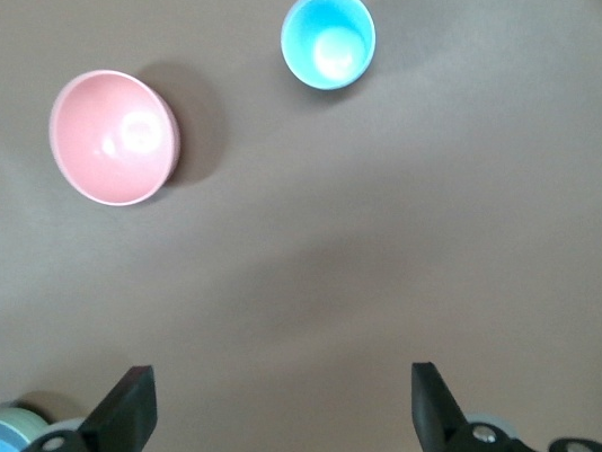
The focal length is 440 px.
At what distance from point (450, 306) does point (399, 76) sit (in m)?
0.244

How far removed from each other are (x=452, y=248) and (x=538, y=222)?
0.283ft

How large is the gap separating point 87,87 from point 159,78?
0.072 meters

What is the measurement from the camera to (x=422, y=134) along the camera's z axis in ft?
1.399

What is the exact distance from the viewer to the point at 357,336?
0.492 meters

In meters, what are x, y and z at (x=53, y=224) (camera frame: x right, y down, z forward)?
(-0.303, -0.002, 0.540)

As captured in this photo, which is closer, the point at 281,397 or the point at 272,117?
the point at 272,117

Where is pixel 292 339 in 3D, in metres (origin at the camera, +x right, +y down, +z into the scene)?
(-0.010, 0.131, 0.510)

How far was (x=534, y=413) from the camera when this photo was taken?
0.471 metres

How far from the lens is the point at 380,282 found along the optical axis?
47.2cm

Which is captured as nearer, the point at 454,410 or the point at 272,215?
the point at 454,410

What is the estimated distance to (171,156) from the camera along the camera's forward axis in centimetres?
44.3

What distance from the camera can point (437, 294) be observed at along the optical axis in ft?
1.515

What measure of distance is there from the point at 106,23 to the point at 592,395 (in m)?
0.652

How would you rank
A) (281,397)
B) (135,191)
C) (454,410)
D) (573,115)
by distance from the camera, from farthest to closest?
(281,397) > (135,191) > (573,115) > (454,410)

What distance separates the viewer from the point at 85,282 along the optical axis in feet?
1.805

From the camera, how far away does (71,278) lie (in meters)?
0.553

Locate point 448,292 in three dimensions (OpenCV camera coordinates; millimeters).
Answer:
(156, 70, 459)

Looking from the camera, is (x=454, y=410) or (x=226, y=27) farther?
(x=226, y=27)

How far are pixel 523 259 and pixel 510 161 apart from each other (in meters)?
0.101

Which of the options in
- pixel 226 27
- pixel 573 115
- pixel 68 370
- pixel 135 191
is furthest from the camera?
pixel 68 370

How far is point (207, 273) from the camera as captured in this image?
51.2 centimetres

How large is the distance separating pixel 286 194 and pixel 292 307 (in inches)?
5.11
